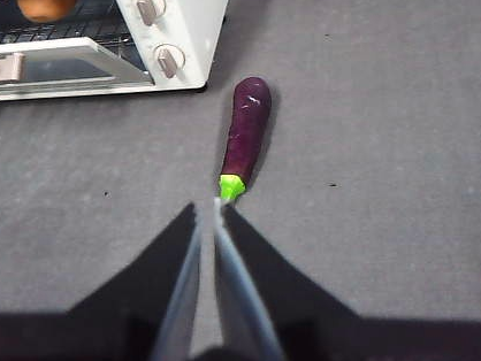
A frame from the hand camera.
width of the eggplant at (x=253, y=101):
3.6 centimeters
